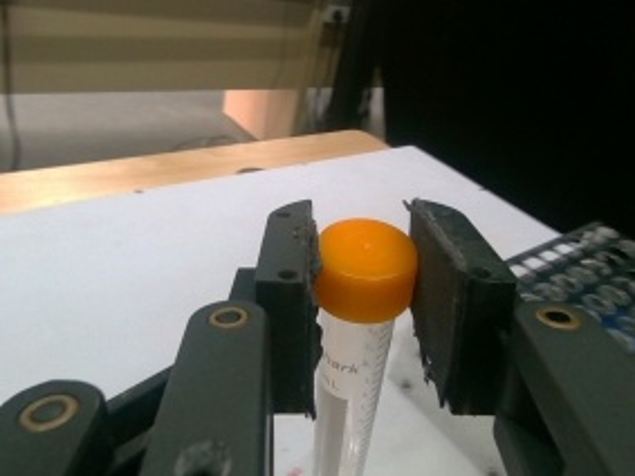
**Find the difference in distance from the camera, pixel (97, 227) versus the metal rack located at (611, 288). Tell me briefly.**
Close to 53 mm.

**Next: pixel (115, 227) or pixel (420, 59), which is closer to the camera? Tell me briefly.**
That's pixel (115, 227).

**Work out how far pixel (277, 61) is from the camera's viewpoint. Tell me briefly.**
1750 mm from the camera.

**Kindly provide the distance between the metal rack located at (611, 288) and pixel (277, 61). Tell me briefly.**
Roughly 1602 mm in a straight line.

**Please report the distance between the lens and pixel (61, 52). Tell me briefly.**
Depth: 1355 mm.

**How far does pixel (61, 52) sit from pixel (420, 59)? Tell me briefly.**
Somewhere around 1034 mm.

